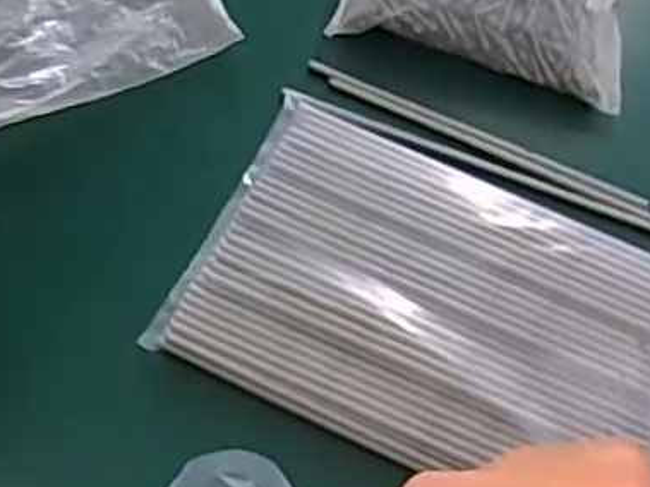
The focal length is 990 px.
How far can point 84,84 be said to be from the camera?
2.007 feet

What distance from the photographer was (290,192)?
58.9cm

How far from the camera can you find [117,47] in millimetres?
625

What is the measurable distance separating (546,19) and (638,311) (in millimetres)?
193

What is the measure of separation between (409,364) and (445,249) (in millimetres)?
75

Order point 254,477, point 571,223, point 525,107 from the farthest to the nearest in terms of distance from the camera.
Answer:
point 525,107
point 571,223
point 254,477

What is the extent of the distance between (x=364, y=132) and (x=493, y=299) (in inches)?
5.17

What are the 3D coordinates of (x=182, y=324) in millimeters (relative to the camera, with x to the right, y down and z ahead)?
(-80, 46, 553)

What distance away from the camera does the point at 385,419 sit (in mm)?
536

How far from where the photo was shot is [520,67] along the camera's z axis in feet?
2.09

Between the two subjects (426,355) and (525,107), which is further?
(525,107)

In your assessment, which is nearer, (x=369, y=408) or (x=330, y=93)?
(x=369, y=408)

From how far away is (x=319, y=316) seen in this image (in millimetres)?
558

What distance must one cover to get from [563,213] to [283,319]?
0.18m

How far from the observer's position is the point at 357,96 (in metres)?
0.63

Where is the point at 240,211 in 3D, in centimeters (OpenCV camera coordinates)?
(-5.0, -1.9, 58.0)

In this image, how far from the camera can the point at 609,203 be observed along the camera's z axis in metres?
0.61

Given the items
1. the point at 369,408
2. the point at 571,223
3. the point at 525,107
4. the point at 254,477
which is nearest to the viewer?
the point at 254,477

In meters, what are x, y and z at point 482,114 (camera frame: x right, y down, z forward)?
(0.105, -0.087, 0.665)

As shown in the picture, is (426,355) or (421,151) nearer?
(426,355)

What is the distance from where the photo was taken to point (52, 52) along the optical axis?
0.62m

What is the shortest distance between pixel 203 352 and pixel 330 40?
22.8cm

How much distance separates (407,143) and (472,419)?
0.584 feet
